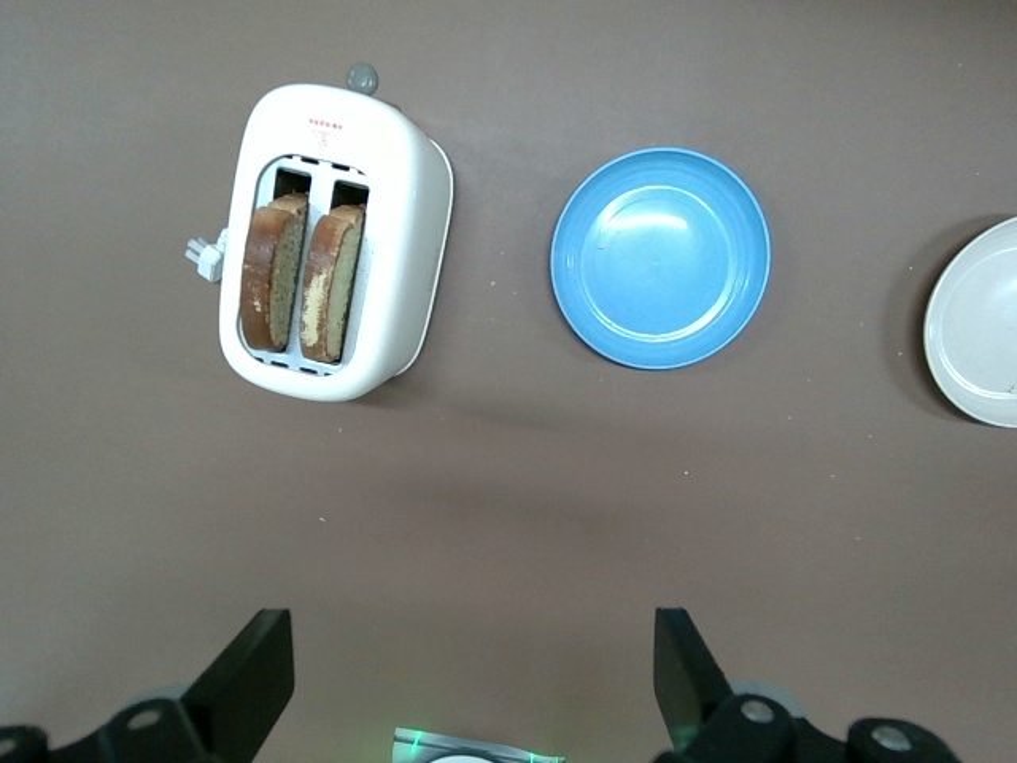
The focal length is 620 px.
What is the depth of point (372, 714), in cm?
69.2
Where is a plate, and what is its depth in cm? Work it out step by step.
Position in the image: (661, 237)
Opposite edges: (661, 148), (661, 367)
Span in pixels = 367 − 148 = 219 px
True span ≈ 19.7 cm
Distance = focal length × true span ÷ span in pixels = 620 × 19.7 ÷ 219 = 55.8 cm
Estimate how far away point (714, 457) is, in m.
0.616
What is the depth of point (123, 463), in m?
0.646
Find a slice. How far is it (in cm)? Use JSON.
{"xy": [274, 247], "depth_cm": 37.2}
